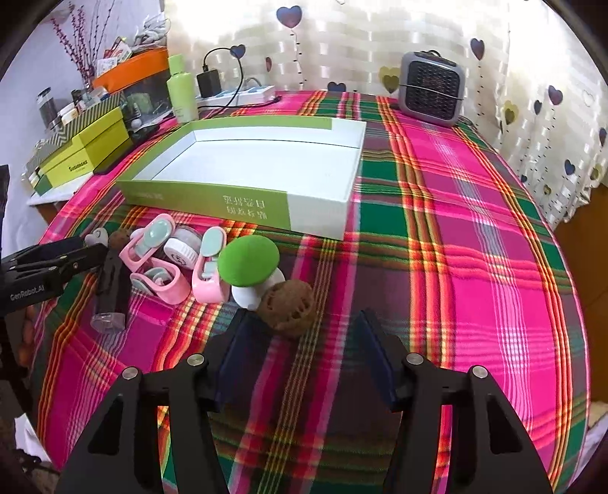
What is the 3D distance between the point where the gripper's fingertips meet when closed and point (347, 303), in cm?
2.6

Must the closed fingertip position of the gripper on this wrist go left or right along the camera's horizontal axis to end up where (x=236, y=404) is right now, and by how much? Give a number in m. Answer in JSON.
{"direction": "left", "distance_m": 0.034}

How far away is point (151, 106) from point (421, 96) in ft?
2.18

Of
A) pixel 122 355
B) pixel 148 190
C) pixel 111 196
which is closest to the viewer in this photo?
pixel 122 355

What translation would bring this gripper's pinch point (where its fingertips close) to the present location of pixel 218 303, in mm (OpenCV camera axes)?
(-53, -7, 6)

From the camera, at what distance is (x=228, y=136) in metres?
0.27

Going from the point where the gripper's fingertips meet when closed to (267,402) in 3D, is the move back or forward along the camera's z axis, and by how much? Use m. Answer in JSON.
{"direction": "back", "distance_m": 0.031}

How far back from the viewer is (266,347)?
4.63 inches

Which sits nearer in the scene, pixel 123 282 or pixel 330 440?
pixel 330 440

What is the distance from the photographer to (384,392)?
0.223ft

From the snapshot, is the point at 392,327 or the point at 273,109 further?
the point at 273,109

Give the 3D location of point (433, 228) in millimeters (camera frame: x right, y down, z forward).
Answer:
(103, -21, 164)

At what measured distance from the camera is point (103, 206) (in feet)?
0.73

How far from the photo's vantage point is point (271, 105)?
386 mm

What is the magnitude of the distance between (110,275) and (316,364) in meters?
0.15

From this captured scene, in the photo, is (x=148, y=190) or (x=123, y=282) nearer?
(x=123, y=282)

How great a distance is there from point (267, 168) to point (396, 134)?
7.45 inches

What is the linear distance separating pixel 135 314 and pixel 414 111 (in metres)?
0.47

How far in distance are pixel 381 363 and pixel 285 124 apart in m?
0.26

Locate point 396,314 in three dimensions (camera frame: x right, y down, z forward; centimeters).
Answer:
(5.5, 3.4, 12.4)

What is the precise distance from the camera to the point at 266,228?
0.17m

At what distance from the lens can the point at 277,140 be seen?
0.26 metres

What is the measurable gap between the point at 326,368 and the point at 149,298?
0.13 metres

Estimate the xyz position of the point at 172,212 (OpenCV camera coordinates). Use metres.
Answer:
(-0.121, -0.040, 0.192)

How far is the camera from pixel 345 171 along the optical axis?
8.37 inches

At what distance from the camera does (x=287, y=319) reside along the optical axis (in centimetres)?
10.3

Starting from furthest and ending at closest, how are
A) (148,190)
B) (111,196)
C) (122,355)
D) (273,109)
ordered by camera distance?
(273,109) → (111,196) → (148,190) → (122,355)
